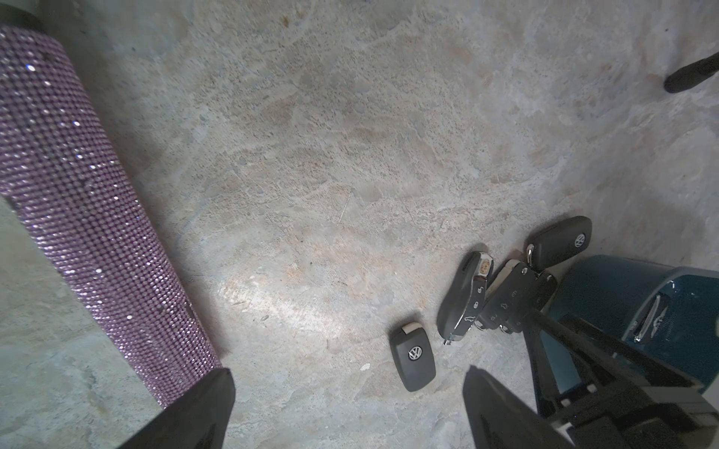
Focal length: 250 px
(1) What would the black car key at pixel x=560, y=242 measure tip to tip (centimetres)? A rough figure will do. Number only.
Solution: 7
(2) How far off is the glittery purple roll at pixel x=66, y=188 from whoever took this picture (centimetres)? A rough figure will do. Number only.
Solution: 10
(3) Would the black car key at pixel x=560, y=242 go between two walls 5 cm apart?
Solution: yep
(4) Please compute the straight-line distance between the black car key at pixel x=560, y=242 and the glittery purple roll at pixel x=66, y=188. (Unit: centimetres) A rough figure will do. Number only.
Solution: 33
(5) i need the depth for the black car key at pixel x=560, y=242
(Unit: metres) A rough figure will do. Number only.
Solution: 0.22
